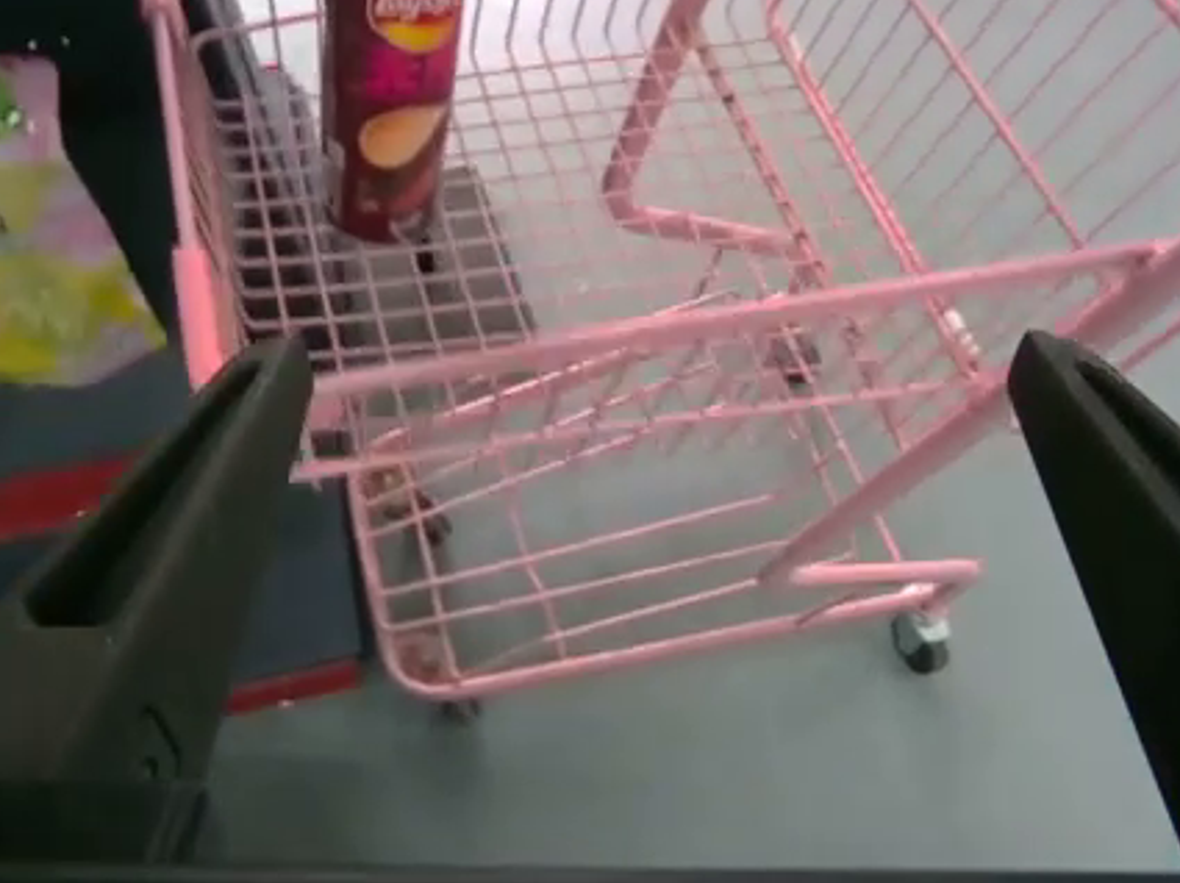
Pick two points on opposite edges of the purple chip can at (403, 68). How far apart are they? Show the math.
Actual span ~ 5.8 cm
Edges: (326, 68), (453, 68)
Span in pixels = 453 - 326 = 127 px
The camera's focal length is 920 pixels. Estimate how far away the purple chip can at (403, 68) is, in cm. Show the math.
Distance = focal length * actual span / span in pixels = 920 * 5.8 / 127 = 42.0 cm
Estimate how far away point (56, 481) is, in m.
0.556
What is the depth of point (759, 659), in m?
1.038
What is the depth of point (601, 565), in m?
1.021
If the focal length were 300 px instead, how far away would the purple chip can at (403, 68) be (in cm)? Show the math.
Distance = focal length * actual span / span in pixels = 300 * 5.8 / 127 = 13.7 cm
